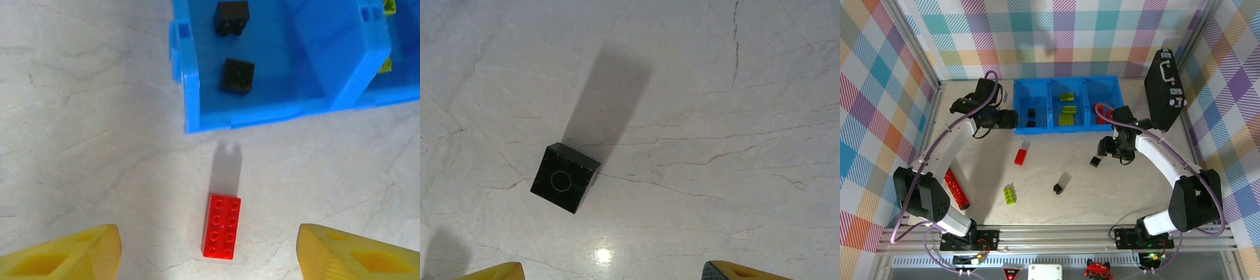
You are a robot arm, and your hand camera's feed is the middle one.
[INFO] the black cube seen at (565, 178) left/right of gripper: left
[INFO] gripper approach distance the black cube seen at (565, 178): 8.1 centimeters
